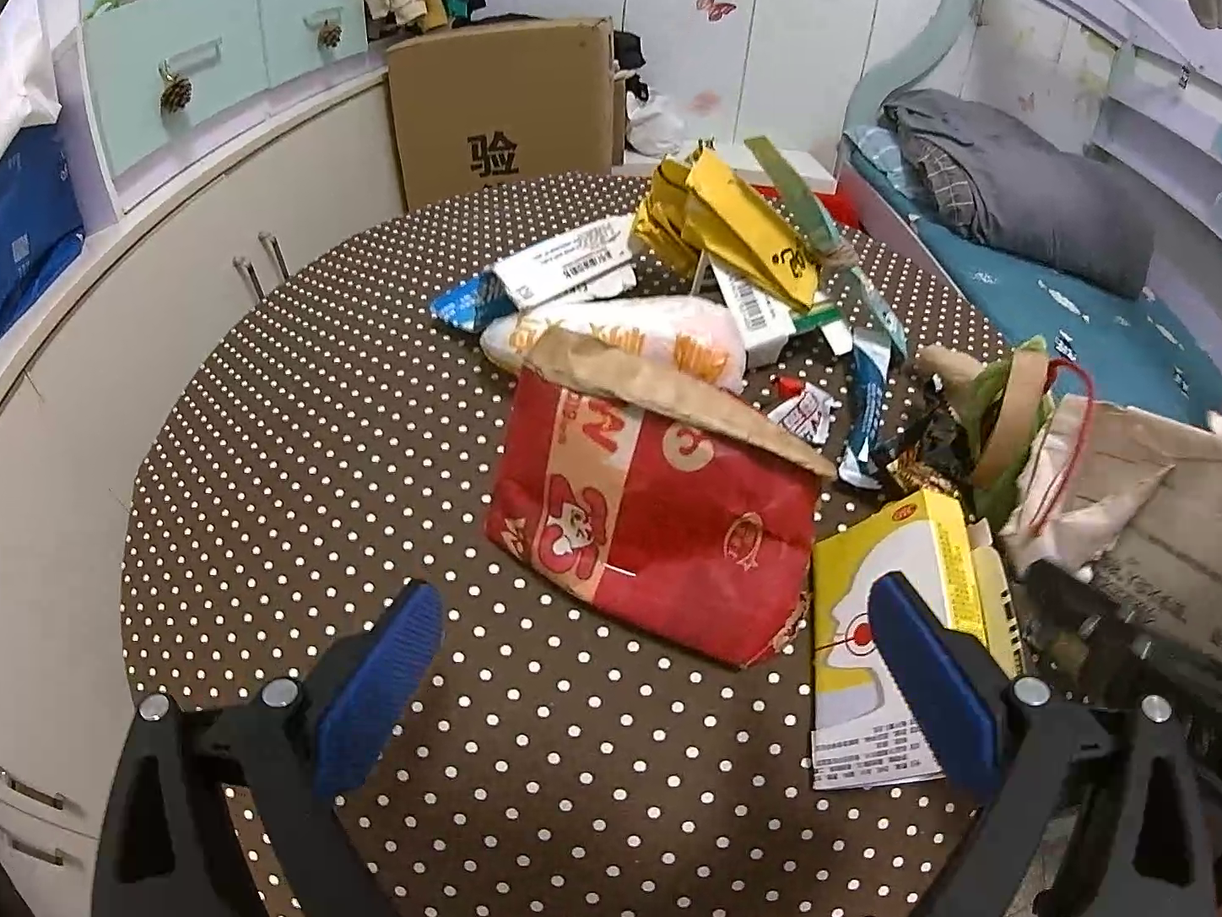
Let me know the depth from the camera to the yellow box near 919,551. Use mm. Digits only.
148
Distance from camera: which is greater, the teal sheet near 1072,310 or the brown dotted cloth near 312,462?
teal sheet
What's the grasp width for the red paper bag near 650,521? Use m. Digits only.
0.112
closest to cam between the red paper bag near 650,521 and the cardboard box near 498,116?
red paper bag
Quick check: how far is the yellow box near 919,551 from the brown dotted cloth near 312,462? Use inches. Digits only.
10.1
